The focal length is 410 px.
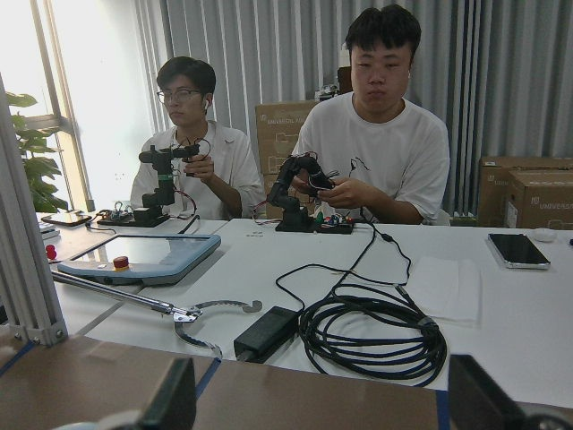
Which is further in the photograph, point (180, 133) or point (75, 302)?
point (180, 133)

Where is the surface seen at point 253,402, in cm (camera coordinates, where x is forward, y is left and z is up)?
(40.5, 3.7, -18.6)

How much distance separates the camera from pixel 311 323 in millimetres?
635

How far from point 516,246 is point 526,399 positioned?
452mm

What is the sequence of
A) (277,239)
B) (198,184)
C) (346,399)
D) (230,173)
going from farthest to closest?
(230,173), (198,184), (277,239), (346,399)

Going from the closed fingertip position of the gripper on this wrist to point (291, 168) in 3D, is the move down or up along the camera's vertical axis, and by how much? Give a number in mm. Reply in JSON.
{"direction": "up", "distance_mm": 186}

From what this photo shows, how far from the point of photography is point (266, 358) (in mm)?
574

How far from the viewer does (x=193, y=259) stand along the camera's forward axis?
0.851m

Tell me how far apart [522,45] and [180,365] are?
3286 millimetres

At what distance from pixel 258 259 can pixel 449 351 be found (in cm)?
45.4

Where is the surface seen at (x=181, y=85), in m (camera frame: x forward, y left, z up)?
(1.374, 0.365, 0.421)

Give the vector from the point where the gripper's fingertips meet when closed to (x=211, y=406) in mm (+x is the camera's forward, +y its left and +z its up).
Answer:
(243, 88, -129)

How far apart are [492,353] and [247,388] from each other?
350 mm

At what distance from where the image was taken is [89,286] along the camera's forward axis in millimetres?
739

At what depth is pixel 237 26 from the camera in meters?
3.101

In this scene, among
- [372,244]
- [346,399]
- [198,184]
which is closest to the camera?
[346,399]

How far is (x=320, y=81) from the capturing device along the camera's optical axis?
3.095 meters

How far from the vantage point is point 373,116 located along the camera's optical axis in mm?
1302

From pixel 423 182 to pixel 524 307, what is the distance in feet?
2.379

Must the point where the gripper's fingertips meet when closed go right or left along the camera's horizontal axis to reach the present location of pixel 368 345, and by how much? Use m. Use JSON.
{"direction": "right", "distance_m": 0.094}

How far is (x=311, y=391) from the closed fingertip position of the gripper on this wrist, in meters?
0.280

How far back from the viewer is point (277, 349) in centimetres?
59.5

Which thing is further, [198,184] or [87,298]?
[198,184]

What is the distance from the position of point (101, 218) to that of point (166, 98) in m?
0.452

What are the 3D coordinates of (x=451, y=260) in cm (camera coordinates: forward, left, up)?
(84.2, -32.6, -9.7)

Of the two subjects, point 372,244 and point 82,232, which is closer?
point 372,244

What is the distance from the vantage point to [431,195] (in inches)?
53.29
